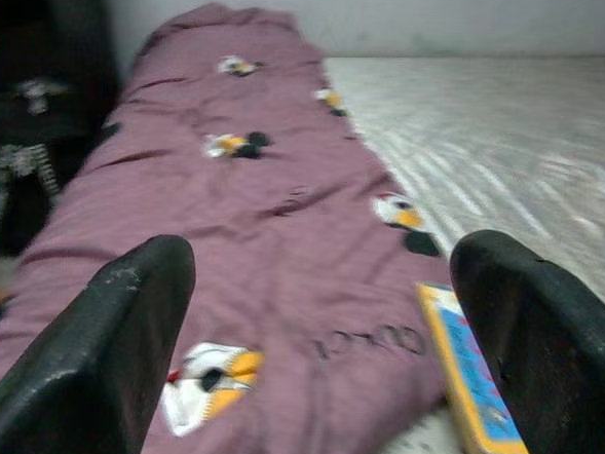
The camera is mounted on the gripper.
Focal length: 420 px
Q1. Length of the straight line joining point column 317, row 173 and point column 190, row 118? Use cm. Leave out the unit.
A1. 32.8

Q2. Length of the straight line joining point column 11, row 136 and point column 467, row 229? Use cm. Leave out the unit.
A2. 98.1

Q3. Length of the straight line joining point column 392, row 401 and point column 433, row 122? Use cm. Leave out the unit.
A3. 70.5

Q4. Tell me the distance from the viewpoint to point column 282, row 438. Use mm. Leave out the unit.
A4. 236

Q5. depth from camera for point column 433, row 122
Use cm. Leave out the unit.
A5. 86.9

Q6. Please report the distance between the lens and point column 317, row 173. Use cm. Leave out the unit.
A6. 61.4

